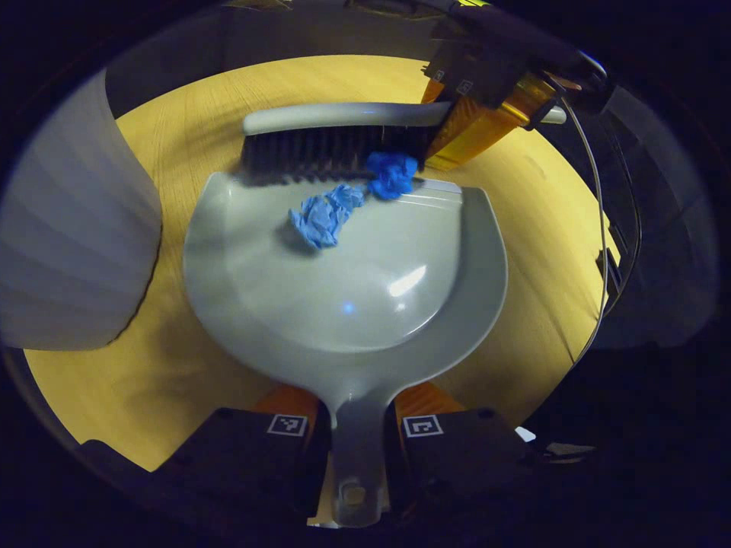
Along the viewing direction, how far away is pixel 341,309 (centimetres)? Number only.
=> 13.9
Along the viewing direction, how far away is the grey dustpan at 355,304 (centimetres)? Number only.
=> 14.1
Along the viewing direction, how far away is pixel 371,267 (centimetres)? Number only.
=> 14.6
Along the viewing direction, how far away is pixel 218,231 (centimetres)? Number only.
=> 12.6
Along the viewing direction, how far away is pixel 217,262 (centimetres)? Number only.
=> 12.4
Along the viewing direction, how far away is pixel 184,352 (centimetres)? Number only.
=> 12.1
